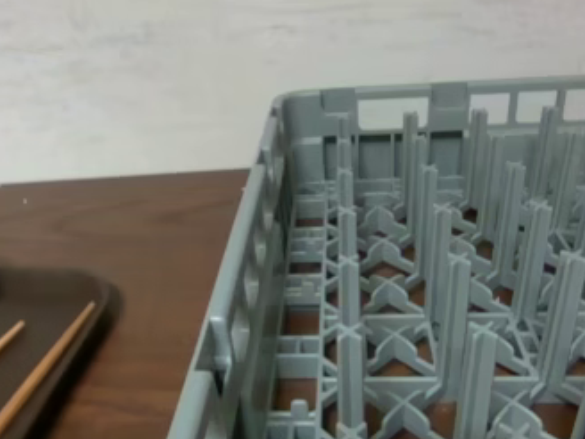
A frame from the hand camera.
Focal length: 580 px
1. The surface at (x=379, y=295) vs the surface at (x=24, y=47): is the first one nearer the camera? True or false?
true
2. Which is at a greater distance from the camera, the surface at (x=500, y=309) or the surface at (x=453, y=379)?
The surface at (x=500, y=309) is farther.
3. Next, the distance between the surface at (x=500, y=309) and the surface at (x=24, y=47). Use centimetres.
approx 50.4 centimeters
